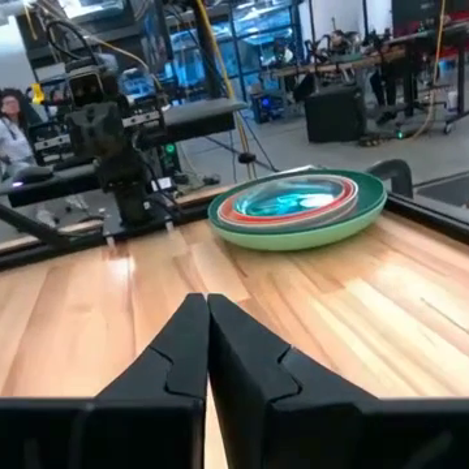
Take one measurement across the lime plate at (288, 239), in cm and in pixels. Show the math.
True size ≈ 22.5 cm
Edge pixels: (212, 222), (385, 198)
Apparent size = sqrt((385 - 212)^2 + (222 - 198)^2) = 175 px
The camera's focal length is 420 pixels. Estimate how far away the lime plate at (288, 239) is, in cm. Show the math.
Depth = focal length * true size / apparent size = 420 * 22.5 / 175 = 54.0 cm
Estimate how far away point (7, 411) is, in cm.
3.4
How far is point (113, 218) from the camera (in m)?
0.782
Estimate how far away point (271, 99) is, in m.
4.991
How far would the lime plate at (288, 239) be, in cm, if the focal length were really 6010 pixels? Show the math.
Depth = focal length * true size / apparent size = 6010 * 22.5 / 175 = 772.7 cm
